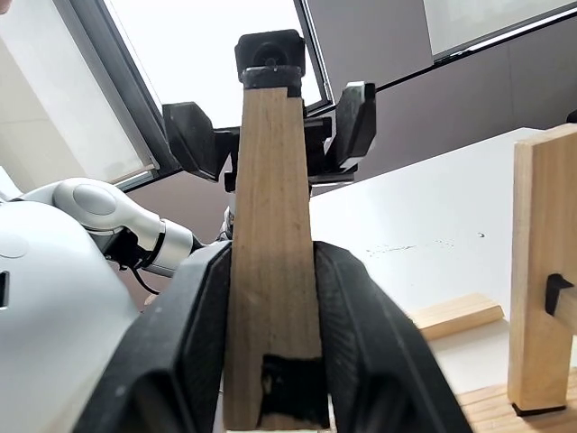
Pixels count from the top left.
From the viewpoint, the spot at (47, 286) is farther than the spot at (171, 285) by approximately 15.6 centimeters.
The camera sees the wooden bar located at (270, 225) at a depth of 9.7 centimeters.
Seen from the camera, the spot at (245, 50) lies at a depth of 18.8 centimeters.
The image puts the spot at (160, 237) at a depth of 36.8 centimeters.
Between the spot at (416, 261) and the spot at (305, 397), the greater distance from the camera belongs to the spot at (416, 261).
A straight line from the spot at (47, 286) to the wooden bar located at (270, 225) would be 23.5 centimeters long.
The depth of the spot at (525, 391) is 21.0 centimeters.
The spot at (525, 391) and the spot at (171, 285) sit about 28.0 centimeters from each other.
